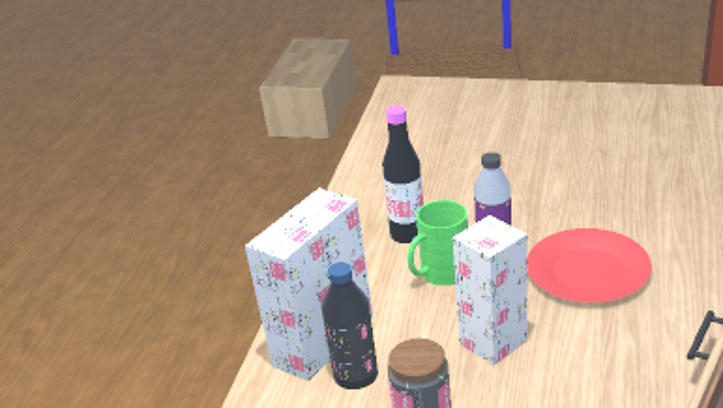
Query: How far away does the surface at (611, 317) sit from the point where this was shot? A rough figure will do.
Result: 139 centimeters
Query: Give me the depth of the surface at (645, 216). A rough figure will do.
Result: 160 centimeters
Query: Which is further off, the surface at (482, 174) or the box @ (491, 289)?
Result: the surface at (482, 174)
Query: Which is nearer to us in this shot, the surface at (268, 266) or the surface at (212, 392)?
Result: the surface at (268, 266)
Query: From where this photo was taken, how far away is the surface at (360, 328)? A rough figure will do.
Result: 127 centimeters
